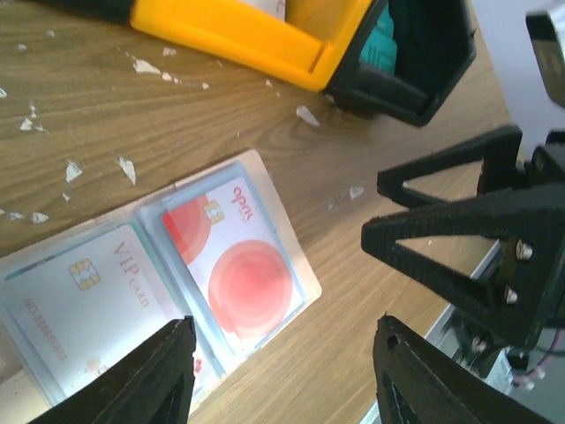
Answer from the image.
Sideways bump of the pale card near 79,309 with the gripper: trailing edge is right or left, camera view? right
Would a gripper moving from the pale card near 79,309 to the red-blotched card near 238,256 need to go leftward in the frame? no
